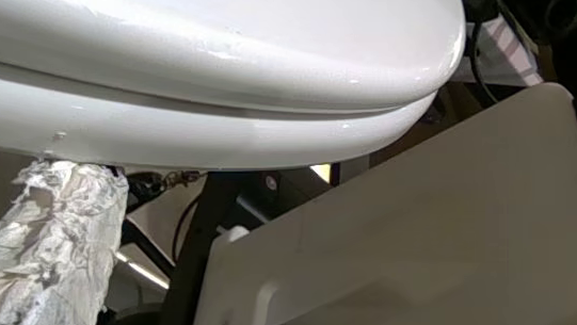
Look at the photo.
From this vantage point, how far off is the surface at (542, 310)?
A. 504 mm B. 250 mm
B
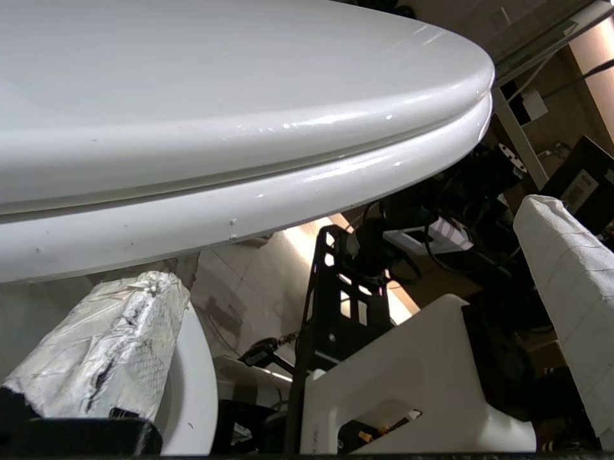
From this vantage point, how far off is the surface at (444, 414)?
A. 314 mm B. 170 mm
A
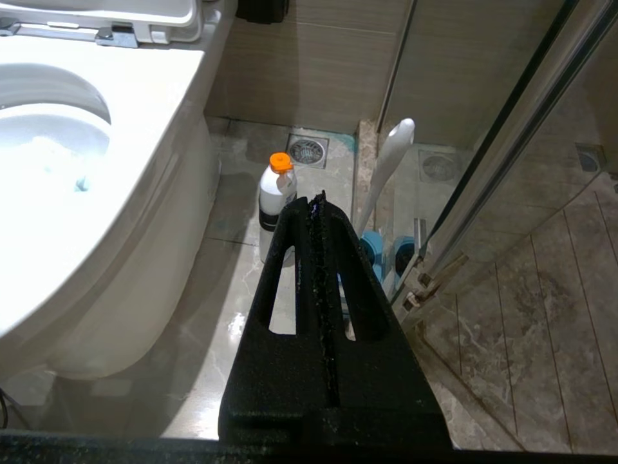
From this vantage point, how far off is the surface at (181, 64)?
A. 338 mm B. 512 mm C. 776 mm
B
